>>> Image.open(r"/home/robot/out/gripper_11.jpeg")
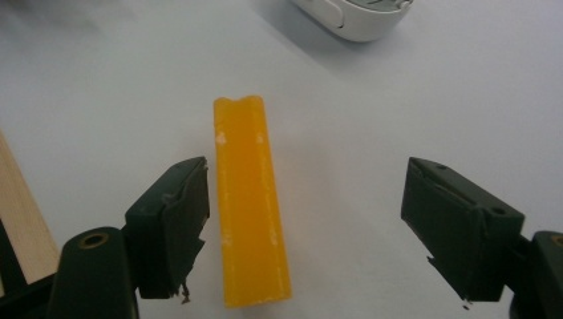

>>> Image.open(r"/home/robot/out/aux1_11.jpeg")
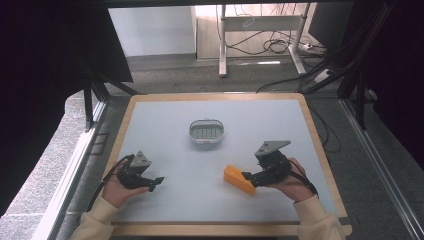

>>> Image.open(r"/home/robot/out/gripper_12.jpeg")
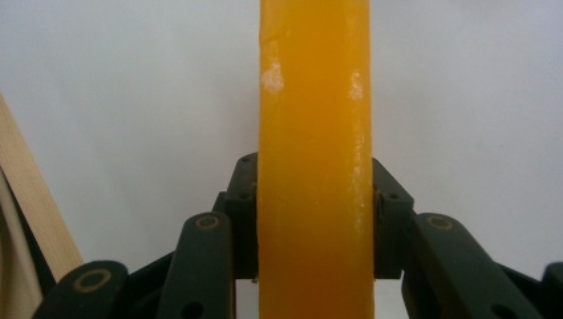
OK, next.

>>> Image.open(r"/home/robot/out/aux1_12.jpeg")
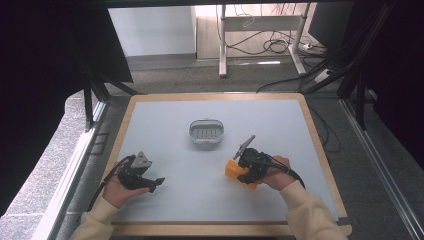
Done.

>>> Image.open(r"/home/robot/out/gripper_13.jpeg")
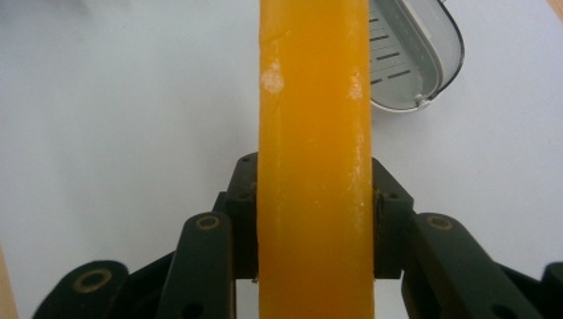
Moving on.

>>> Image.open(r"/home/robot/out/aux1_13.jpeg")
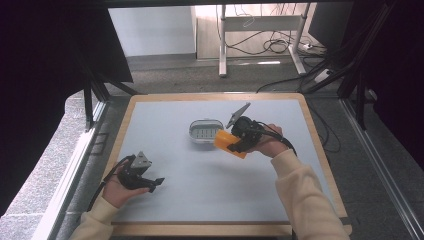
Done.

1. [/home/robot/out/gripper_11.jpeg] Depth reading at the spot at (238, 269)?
13.0 cm from the camera.
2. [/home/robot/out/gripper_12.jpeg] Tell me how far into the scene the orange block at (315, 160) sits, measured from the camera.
I'd estimate 6.4 cm.
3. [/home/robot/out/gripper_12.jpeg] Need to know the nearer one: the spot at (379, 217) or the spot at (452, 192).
The nearer one is the spot at (379, 217).
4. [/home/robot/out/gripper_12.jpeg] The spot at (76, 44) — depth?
Maybe 16.4 cm.
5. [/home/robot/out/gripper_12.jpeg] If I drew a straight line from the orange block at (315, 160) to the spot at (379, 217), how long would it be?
Straight line: 2.5 cm.
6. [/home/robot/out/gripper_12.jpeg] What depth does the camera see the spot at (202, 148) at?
Approximately 16.1 cm.
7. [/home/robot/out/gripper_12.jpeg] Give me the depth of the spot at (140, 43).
Depth: 16.4 cm.
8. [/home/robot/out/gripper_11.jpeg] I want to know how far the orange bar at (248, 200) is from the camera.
Estimated at 14.1 cm.
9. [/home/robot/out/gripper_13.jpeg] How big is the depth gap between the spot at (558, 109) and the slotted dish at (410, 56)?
Around 4.1 cm, I think.
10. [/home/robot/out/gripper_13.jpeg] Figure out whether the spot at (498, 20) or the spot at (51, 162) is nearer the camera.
Should be the spot at (51, 162).
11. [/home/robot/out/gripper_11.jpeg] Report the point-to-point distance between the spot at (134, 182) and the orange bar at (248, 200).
My estimate is 11.6 cm.
